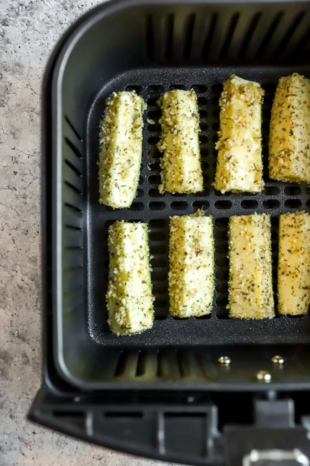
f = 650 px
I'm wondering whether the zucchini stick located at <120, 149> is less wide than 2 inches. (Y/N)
Y.

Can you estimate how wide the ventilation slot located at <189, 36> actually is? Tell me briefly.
The true width of the ventilation slot located at <189, 36> is 0.2 inches.

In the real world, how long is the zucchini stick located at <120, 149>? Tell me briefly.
The length of the zucchini stick located at <120, 149> is about 3.0 inches.

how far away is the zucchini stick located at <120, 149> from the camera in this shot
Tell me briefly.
The zucchini stick located at <120, 149> is at a depth of 16.6 inches.

